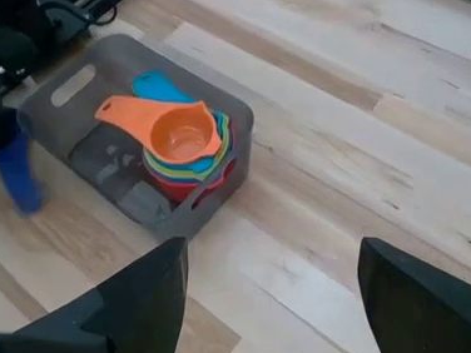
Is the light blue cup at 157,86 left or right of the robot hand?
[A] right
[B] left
B
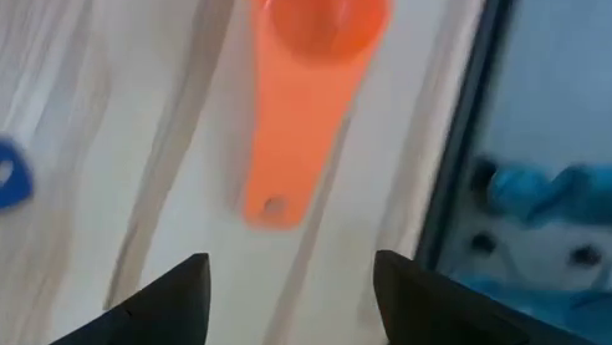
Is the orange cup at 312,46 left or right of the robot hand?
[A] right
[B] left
A
